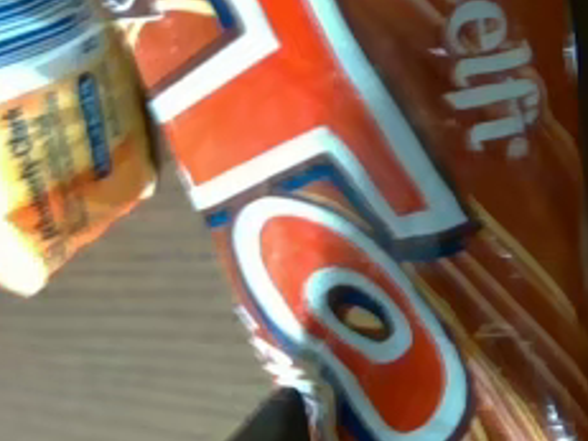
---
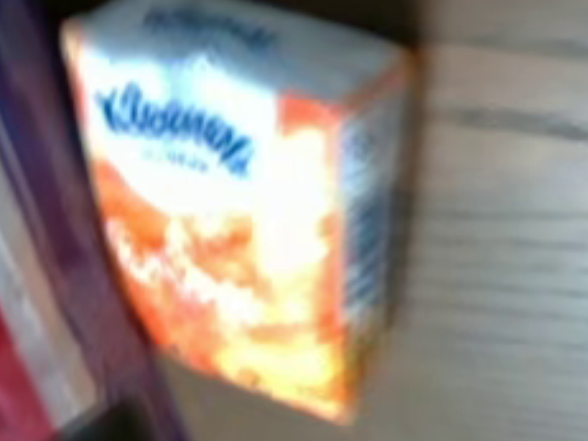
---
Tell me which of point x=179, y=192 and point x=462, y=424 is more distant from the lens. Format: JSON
{"value": "point x=462, y=424"}
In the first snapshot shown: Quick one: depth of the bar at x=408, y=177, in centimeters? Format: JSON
{"value_cm": 7.2}
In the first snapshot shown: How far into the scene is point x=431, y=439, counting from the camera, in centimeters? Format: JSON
{"value_cm": 8.2}
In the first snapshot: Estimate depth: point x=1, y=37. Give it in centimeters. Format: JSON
{"value_cm": 9.2}
